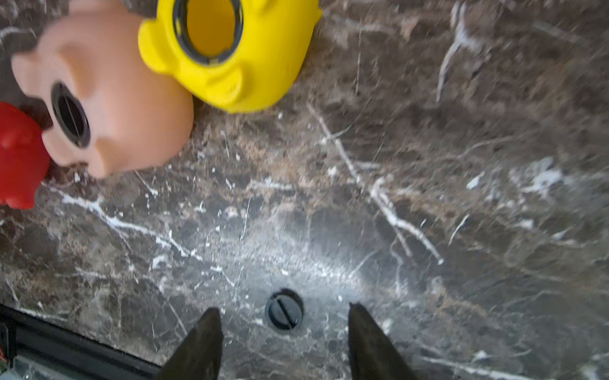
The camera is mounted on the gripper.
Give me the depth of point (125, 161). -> Roughly 173 millimeters.
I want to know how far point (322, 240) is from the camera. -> Roughly 247 millimeters.
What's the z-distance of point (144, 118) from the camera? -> Roughly 167 millimeters.
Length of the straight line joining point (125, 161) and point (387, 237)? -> Roughly 220 millimeters.
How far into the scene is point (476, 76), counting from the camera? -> Roughly 207 millimeters.
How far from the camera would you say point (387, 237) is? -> Roughly 237 millimeters.
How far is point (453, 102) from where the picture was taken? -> Roughly 212 millimeters.
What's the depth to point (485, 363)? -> Roughly 240 millimeters.
